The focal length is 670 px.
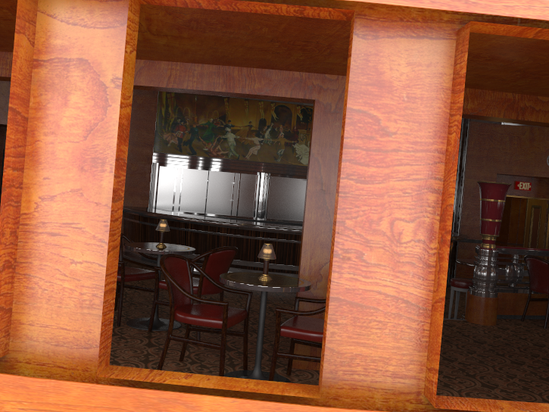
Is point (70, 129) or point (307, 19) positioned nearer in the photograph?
point (70, 129)

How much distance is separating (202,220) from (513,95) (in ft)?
24.6

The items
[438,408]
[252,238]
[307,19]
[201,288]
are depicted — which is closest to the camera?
[438,408]

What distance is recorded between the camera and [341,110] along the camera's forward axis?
5080mm

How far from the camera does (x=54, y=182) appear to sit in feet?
8.80

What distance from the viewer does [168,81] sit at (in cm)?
513

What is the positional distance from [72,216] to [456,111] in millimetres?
1556

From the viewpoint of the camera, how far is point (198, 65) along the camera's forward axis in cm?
511

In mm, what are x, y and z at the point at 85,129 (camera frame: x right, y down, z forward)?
(-750, -303, 2669)

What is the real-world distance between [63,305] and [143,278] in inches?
141

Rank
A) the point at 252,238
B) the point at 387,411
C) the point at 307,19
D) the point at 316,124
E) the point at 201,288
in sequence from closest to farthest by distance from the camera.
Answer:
the point at 387,411 < the point at 307,19 < the point at 316,124 < the point at 201,288 < the point at 252,238

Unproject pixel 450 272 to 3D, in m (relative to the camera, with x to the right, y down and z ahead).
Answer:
(3.93, 1.48, 15.03)

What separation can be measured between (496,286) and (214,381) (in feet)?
20.7

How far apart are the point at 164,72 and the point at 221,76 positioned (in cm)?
44

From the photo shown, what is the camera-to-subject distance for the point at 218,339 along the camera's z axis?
230 inches

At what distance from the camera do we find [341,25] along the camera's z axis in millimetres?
3507

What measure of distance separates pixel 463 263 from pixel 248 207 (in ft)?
21.5

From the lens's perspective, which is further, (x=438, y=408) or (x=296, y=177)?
(x=296, y=177)

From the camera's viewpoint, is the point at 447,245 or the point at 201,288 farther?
the point at 201,288

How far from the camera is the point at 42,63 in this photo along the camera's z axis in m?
2.68

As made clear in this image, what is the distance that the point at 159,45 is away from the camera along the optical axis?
4.50 meters

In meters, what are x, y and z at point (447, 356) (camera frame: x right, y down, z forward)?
(1.54, 1.33, 5.98)

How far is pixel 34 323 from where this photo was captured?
107 inches
